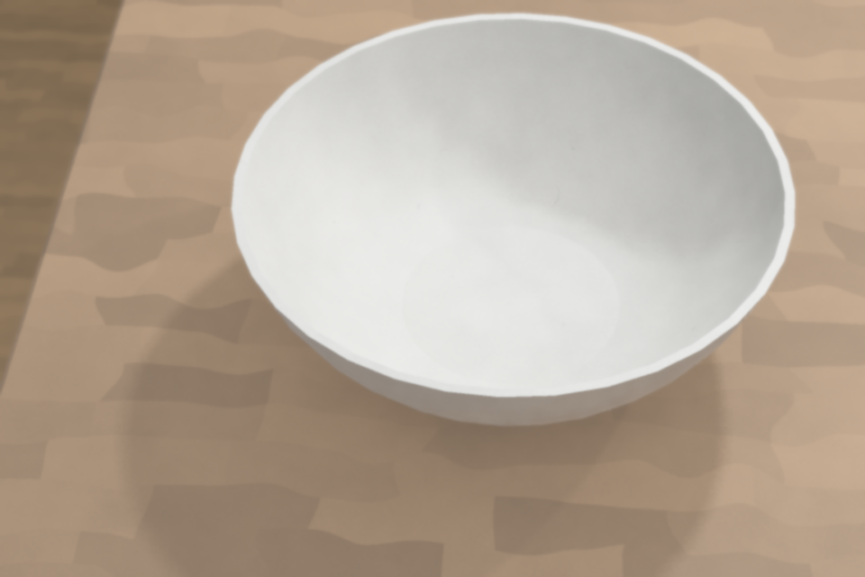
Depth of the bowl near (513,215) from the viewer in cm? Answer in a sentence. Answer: The camera is separated from the bowl near (513,215) by 64.0 centimetres.
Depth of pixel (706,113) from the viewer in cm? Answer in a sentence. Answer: The camera is separated from pixel (706,113) by 61.2 centimetres.
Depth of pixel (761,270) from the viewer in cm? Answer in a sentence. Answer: The camera is separated from pixel (761,270) by 55.9 centimetres.
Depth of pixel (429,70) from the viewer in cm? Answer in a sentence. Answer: The camera is separated from pixel (429,70) by 63.7 centimetres.
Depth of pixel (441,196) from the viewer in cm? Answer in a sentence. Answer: The camera is separated from pixel (441,196) by 64.1 centimetres.
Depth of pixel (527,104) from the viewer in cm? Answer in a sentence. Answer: The camera is separated from pixel (527,104) by 64.3 centimetres.
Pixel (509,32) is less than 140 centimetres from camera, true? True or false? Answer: True.
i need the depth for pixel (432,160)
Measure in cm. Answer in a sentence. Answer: Pixel (432,160) has a depth from the camera of 64.2 centimetres.
